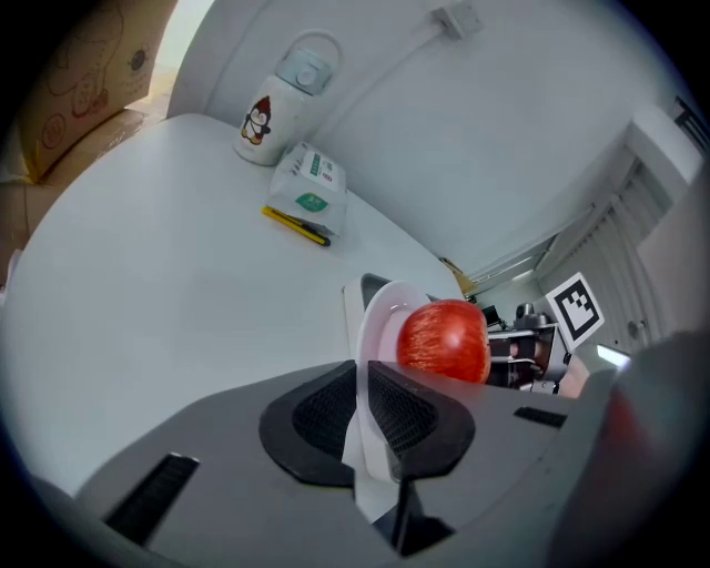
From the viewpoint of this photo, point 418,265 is 481 mm away.
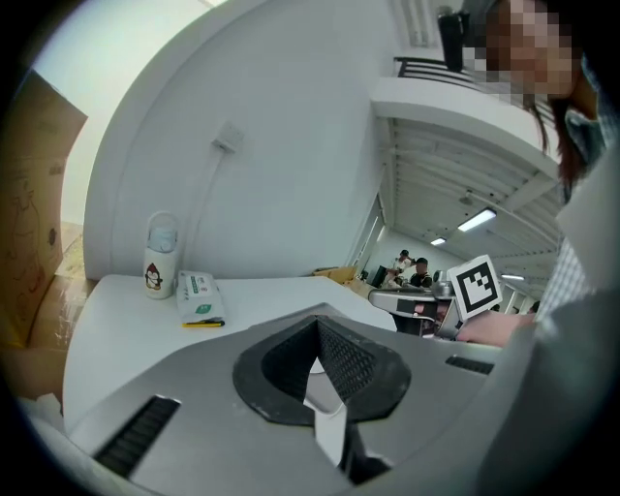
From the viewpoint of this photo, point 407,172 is 2085 mm away.
